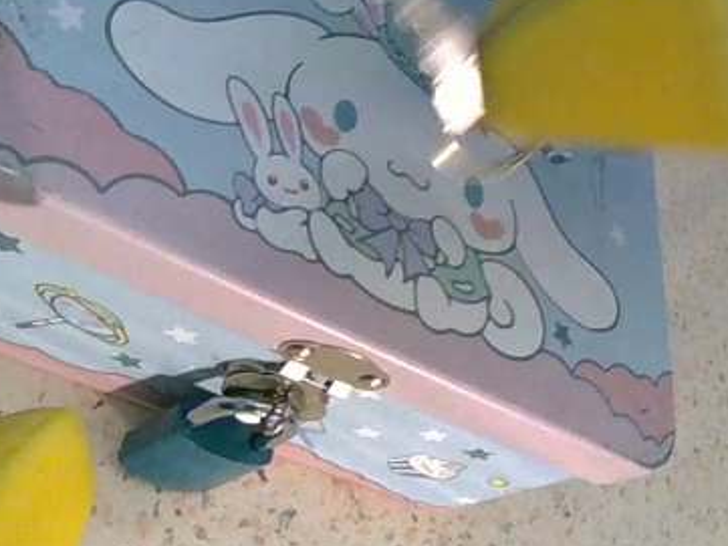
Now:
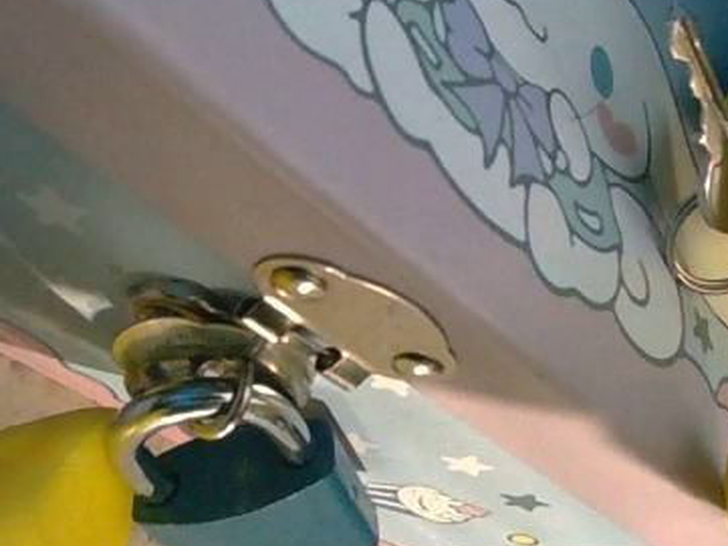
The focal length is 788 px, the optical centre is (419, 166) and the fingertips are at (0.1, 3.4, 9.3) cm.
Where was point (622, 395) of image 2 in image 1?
[497, 383]
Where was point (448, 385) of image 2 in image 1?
[394, 390]
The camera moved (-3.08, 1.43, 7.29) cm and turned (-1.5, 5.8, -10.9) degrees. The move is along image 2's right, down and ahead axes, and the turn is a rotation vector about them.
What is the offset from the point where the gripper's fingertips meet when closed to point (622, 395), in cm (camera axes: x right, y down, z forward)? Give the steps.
Same point in image 1: (497, 383)
Lens distortion: small
Without the rotation = (497, 383) rotated by (1.5, -5.8, 10.9) degrees = (377, 364)
Parallax in x = 377 - 622 = -245 px
Pixels from centre = 377 - 419 = -42 px
Depth = (focal length * move right - pixels from centre * move ahead) / parallax = (788 * (-3.08) - (-42) * 7.29) / (-245) = (-2427.04 - (-306.18)) / (-245) = -2120.86 / (-245) = 8.7 cm
Right of the camera = (x - centre x) * depth / focal length = (622 - 419) * 8.7 / 788 = 2.2 cm
Down from the camera = (y - centre y) * depth / focal length = (395 - 166) * 8.7 / 788 = 2.5 cm
Offset = (right, down, depth) - fingertips = (2.2, 2.5, 8.7) - (0.1, 3.4, 9.3) = (2.1, -0.9, -0.6) cm
Between the fingers? maybe
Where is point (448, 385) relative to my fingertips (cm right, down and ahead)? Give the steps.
Same point in image 1: (394, 390)
Lens distortion: small
Without the rotation = (394, 390) rotated by (1.5, -5.8, 10.9) degrees = (274, 354)
Parallax in x = 274 - 448 = -174 px
Pixels from centre = 274 - 419 = -145 px
Depth = (focal length * move right - pixels from centre * move ahead) / parallax = (788 * (-3.08) - (-145) * 7.29) / (-174) = (-2427.04 - (-1057.05)) / (-174) = -1369.99 / (-174) = 7.9 cm
Right of the camera = (x - centre x) * depth / focal length = (448 - 419) * 7.9 / 788 = 0.3 cm
Down from the camera = (y - centre y) * depth / focal length = (385 - 166) * 7.9 / 788 = 2.2 cm
Offset = (right, down, depth) - fingertips = (0.3, 2.2, 7.9) - (0.1, 3.4, 9.3) = (0.2, -1.2, -1.4) cm
Between the fingers? maybe
